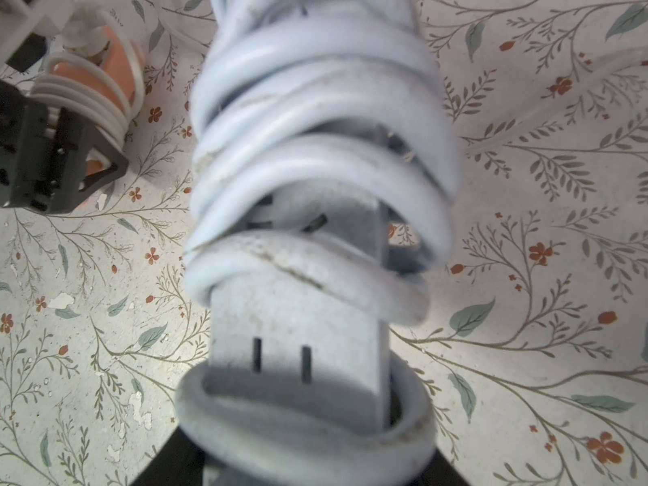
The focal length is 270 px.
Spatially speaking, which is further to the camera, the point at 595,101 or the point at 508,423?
the point at 595,101

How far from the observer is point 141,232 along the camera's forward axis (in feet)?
0.793

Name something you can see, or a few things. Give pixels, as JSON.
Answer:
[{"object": "pale blue plastic power strip", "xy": [292, 329]}]

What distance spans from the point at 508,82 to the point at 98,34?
0.330 m

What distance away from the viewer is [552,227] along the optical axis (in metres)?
0.197

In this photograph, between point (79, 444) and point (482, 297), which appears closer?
point (482, 297)

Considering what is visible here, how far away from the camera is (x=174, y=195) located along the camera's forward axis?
9.57 inches

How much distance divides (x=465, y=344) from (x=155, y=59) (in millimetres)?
379

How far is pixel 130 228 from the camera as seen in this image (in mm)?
244

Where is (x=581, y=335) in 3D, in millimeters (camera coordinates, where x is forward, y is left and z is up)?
(185, -158, -53)

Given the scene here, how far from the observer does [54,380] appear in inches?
9.10

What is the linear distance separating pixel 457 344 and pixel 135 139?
334 mm

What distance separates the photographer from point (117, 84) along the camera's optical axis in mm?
215

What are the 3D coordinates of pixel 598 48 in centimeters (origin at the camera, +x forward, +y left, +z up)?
(21.2, -19.5, 13.0)

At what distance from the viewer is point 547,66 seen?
0.215 meters

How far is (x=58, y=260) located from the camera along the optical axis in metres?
0.251

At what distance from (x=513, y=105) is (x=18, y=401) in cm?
49.2

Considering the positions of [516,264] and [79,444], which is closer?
[516,264]
